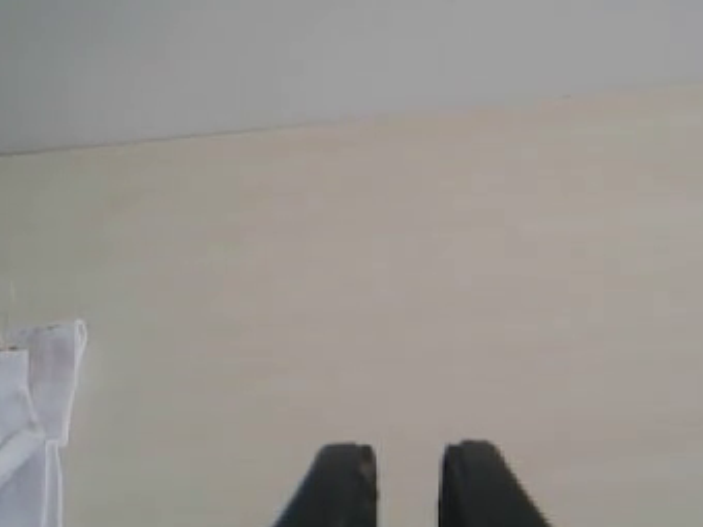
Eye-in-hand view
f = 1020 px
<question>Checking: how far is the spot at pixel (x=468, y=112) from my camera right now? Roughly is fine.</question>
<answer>~68 cm</answer>
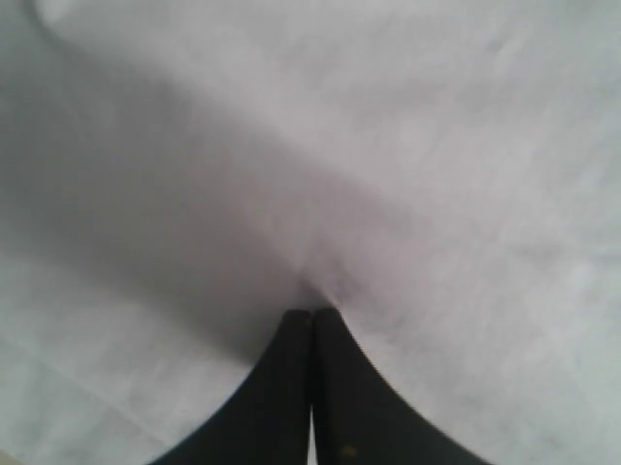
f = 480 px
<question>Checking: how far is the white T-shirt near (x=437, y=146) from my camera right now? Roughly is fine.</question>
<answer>~11 cm</answer>
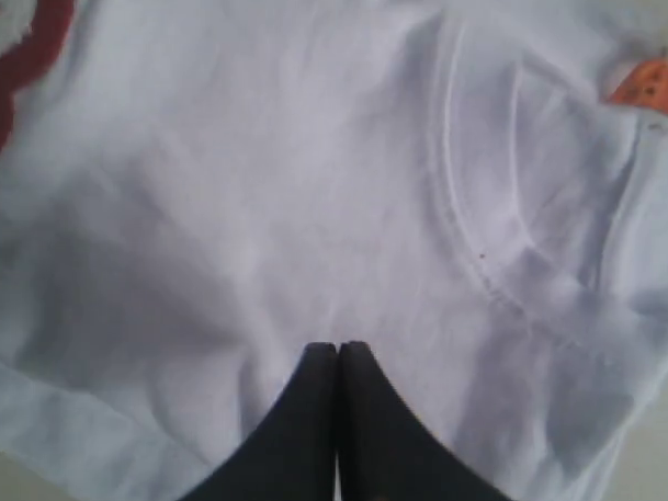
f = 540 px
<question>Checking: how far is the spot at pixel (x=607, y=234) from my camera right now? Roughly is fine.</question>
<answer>~18 cm</answer>
